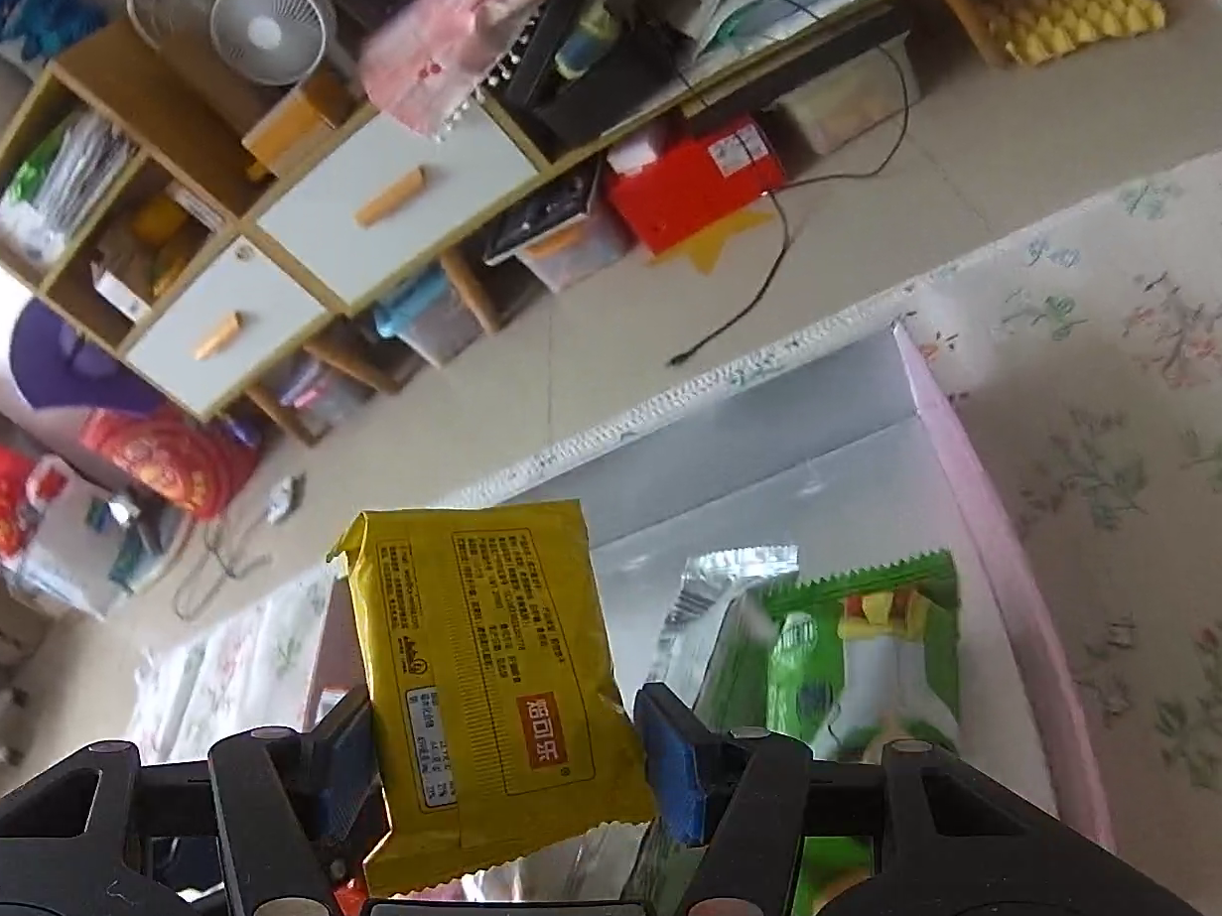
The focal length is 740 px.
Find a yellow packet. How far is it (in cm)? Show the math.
Location: (506, 738)
Endpoints: (443, 510), (513, 857)
Apparent span = sqrt((513 - 443)^2 + (857 - 510)^2) = 354 px
True span ≈ 6.5 cm
Distance = focal length * true span / apparent span = 740 * 6.5 / 354 = 13.6 cm
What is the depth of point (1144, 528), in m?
0.157
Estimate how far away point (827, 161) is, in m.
0.843
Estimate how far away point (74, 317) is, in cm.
108.0
